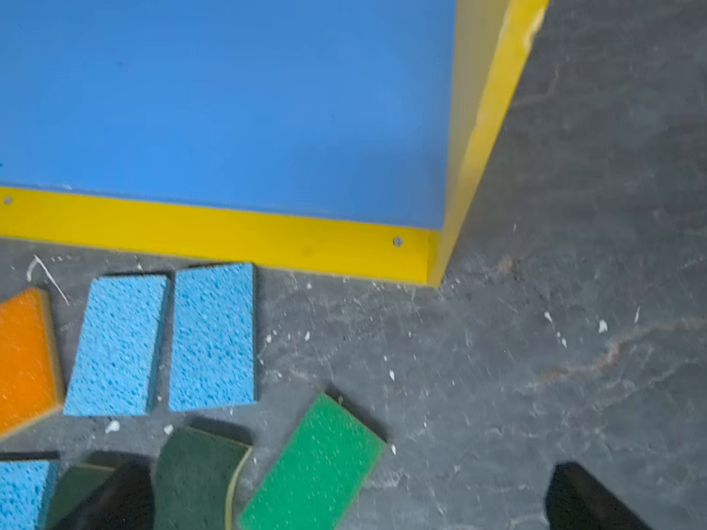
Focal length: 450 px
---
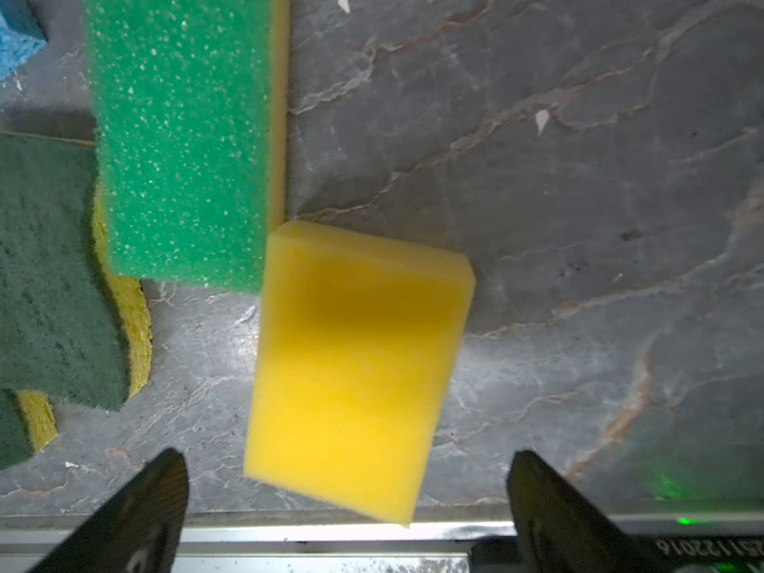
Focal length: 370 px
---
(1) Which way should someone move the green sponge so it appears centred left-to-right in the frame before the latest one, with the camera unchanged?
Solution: Right
